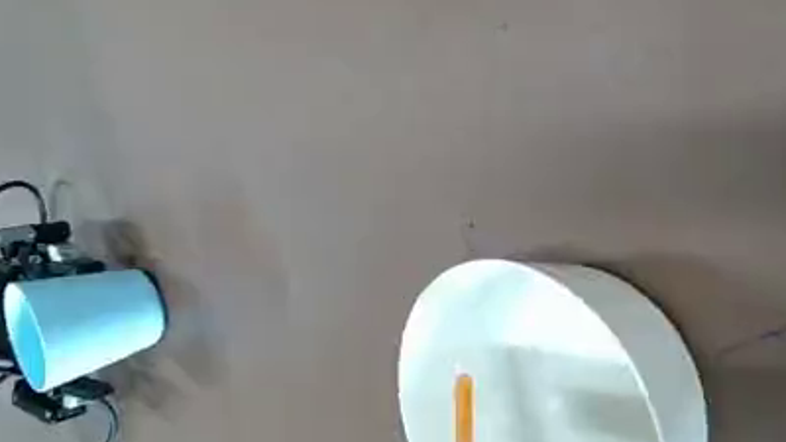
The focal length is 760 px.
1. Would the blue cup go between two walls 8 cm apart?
yes
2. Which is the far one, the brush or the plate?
plate
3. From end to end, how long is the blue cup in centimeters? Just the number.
10.7
